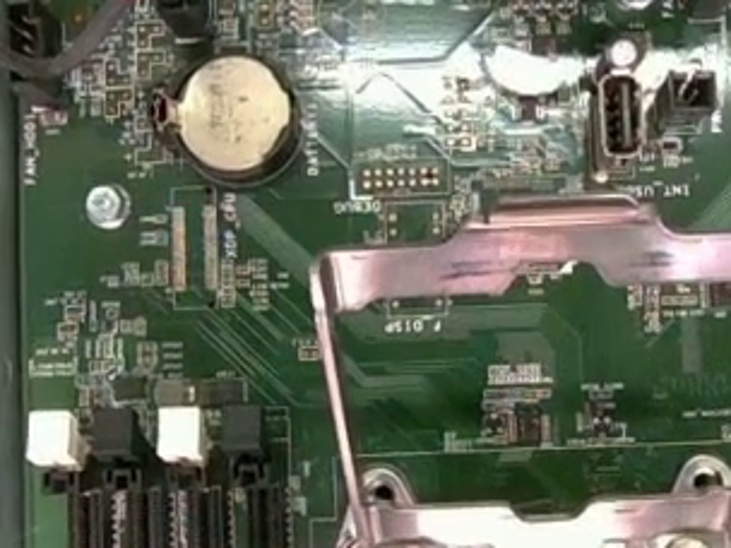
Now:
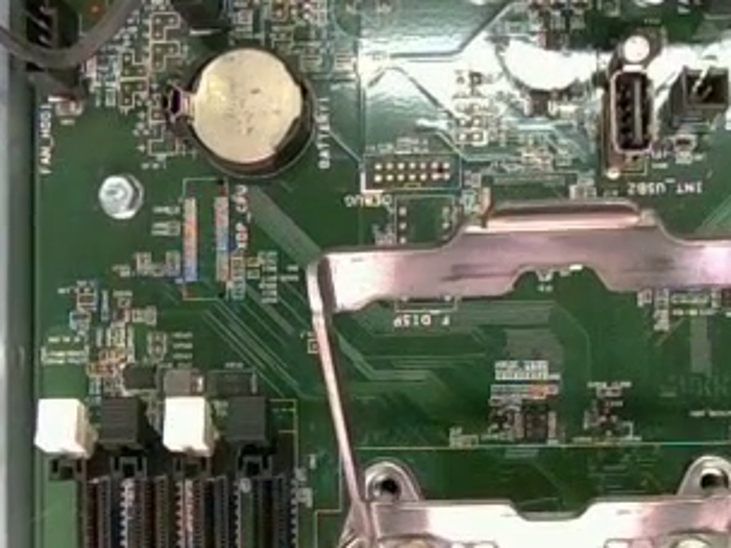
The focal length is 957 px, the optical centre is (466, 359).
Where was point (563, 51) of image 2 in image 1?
[550, 56]
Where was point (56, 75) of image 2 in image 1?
[40, 85]
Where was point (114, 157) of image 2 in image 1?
[100, 167]
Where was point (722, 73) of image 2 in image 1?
[708, 76]
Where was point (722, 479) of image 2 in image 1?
[715, 479]
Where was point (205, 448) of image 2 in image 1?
[199, 458]
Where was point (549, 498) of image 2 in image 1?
[544, 500]
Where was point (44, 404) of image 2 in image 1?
[34, 417]
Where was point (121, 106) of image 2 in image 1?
[106, 116]
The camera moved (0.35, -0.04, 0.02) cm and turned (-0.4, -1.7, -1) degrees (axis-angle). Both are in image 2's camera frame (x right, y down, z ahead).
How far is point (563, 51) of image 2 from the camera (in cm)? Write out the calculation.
Match in image 1: (550, 56)
Lens distortion: small
With the camera's turn undone = (550, 56) rotated by (0.4, 1.7, 1) degrees = (584, 49)
Shift in x = 584 - 563 = 21 px
Pixels from centre = 584 - 466 = 118 px
Depth = (focal length × move right - pixels from centre × move ahead) / shift = (957 × 0.35 - 118 × 0.02) / 21 = (334.95 - 2.36) / 21 = 332.59 / 21 = 15.8 cm
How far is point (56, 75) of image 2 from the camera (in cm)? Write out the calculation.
Match in image 1: (40, 85)
Lens distortion: small
With the camera's turn undone = (40, 85) rotated by (0.4, 1.7, 1) degrees = (78, 74)
Shift in x = 78 - 56 = 22 px
Pixels from centre = 78 - 466 = -388 px
Depth = (focal length × move right - pixels from centre × move ahead) / shift = (957 × 0.35 - (-388) × 0.02) / 22 = (334.95 - (-7.76)) / 22 = 342.71 / 22 = 15.6 cm
